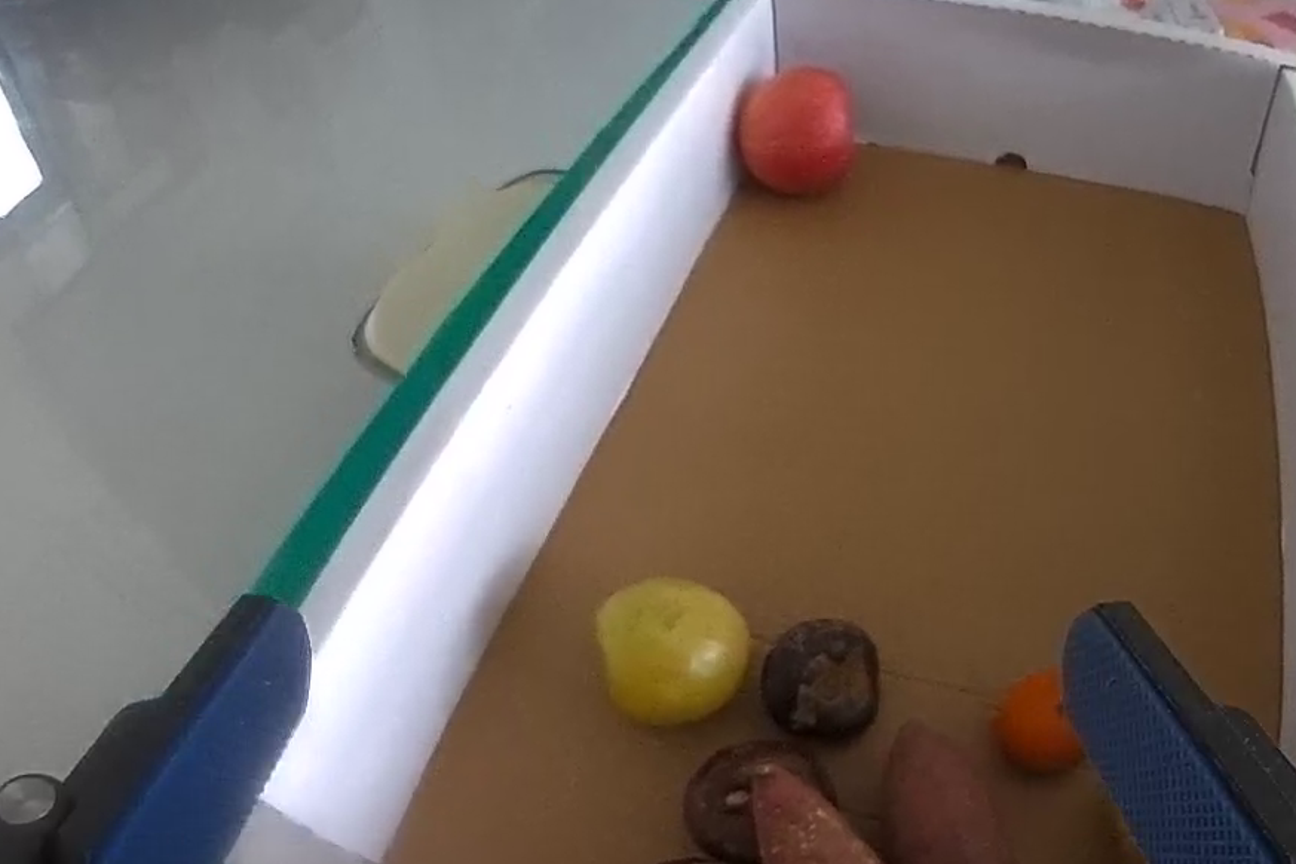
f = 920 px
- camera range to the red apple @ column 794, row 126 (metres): 0.450
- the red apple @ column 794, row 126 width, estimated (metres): 0.059
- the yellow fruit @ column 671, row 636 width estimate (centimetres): 4.8
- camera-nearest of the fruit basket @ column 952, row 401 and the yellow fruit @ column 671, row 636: yellow fruit
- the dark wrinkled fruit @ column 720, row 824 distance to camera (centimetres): 24.4
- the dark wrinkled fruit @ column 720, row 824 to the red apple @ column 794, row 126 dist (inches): 12.9
